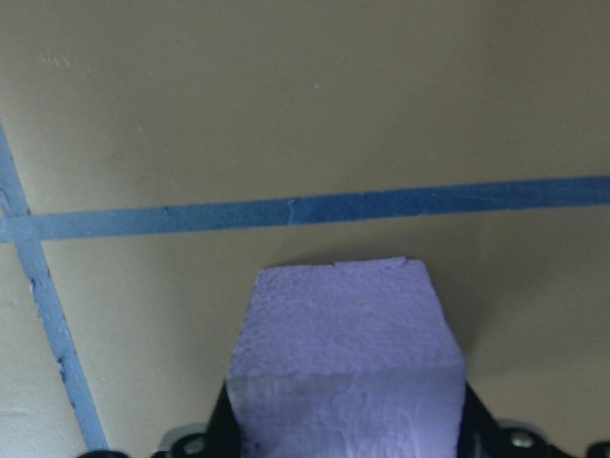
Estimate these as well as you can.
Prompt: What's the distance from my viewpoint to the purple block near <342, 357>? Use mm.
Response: 112 mm

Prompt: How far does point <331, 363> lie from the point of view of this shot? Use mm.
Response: 110 mm

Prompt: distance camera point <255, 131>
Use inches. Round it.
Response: 6 in

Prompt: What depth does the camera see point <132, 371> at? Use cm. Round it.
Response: 19 cm

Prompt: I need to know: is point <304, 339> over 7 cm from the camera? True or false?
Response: true

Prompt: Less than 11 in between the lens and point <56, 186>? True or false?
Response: true

